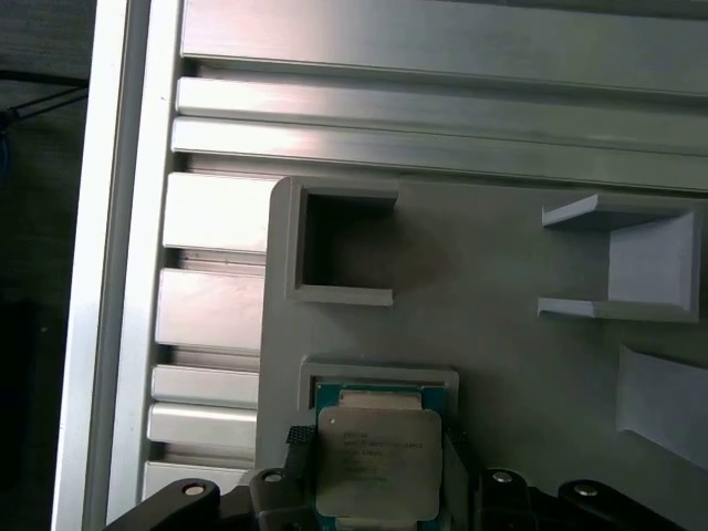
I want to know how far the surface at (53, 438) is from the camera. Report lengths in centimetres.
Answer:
around 101.7 centimetres
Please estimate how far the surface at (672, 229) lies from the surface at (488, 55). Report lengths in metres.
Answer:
around 0.098 metres
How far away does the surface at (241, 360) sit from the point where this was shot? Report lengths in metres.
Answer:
around 0.181 metres
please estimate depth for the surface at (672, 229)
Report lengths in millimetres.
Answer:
around 139 millimetres
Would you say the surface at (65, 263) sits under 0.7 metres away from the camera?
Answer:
nope
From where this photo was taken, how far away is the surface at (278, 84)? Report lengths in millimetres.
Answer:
around 182 millimetres
